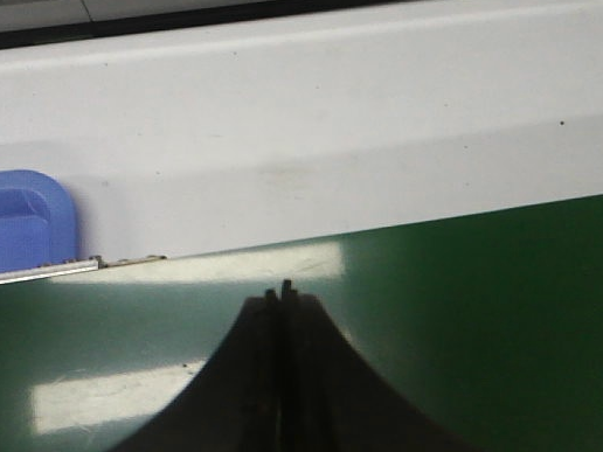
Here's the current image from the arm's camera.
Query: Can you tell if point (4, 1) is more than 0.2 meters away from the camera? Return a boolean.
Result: true
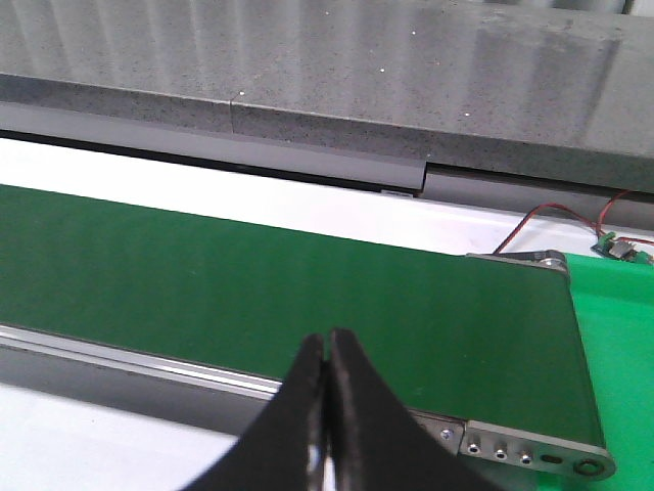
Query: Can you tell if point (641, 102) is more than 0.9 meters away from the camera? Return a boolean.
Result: false
